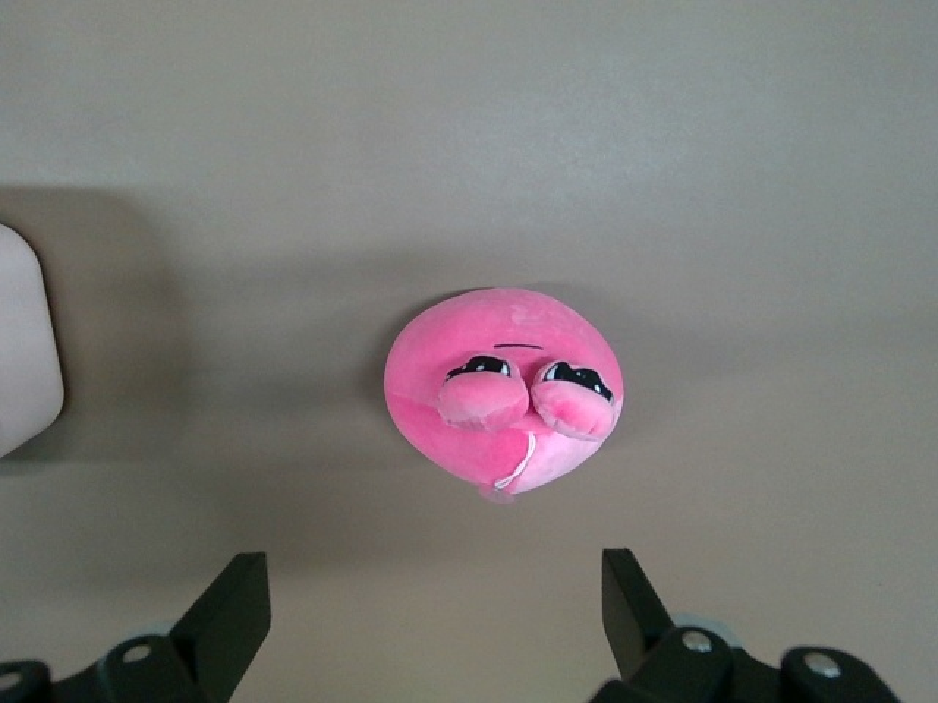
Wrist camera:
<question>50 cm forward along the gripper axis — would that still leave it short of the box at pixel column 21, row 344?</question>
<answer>no</answer>
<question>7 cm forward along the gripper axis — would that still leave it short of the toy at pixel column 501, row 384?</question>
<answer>yes</answer>
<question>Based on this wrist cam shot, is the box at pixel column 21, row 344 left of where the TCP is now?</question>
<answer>yes</answer>
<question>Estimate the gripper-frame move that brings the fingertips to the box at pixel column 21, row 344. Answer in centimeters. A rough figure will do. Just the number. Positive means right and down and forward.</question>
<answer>(-34, -3, 29)</answer>
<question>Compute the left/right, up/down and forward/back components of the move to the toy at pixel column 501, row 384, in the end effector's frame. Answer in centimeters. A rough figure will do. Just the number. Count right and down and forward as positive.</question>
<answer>(3, -2, 17)</answer>
